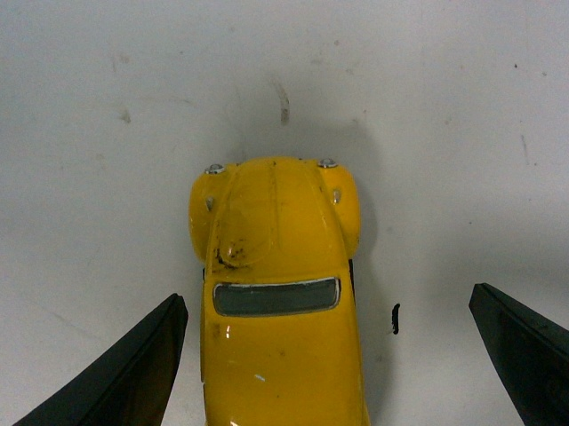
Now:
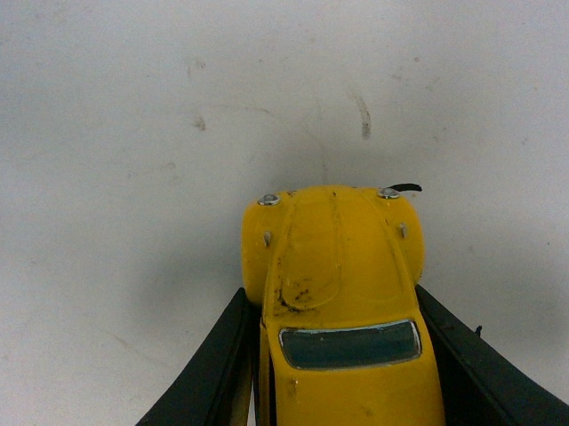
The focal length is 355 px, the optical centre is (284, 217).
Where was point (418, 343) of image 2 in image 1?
on the gripper
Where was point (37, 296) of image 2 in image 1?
out of view
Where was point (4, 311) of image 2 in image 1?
out of view
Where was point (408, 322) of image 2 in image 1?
on the gripper
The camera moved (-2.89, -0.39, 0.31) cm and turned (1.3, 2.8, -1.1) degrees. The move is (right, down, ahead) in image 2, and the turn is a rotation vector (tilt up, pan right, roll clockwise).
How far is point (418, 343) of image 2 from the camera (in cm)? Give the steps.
In image 1: it moves with the camera, so can't triangulate
Depth ~ 7.2 cm
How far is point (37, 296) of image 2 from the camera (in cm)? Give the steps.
In image 1: out of view, so can't triangulate
Depth ~ 10.1 cm
